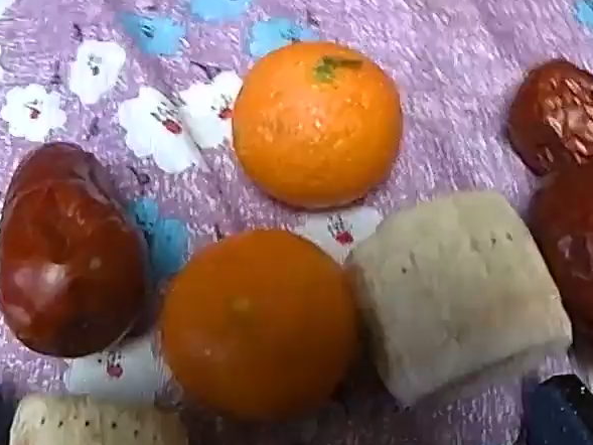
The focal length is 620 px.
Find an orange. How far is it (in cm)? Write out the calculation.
Location: (318, 124)
Opposite edges: (233, 125), (402, 125)
Apparent span = 402 - 233 = 169 px
True span: about 3.5 cm
Distance from the camera = focal length * true span / apparent span = 620 * 3.5 / 169 = 12.8 cm
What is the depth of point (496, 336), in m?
0.092
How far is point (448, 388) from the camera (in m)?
0.097
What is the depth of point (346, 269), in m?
0.110
